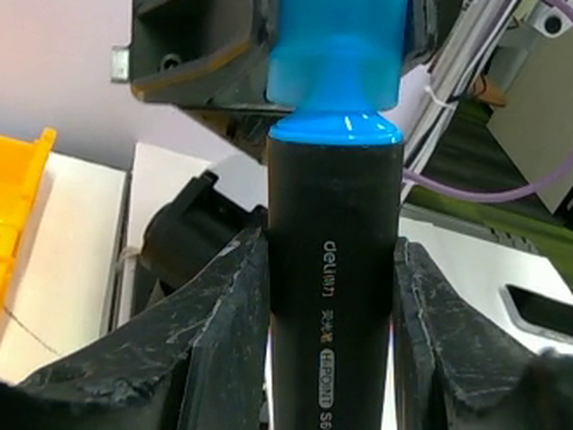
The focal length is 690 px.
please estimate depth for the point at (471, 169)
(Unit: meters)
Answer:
3.255 meters
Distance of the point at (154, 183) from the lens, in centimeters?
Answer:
72.7 centimeters
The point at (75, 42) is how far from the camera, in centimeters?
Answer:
70.1 centimeters
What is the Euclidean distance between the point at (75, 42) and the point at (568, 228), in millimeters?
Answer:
3093 millimeters
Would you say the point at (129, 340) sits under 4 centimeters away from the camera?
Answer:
no
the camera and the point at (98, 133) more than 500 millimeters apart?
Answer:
yes
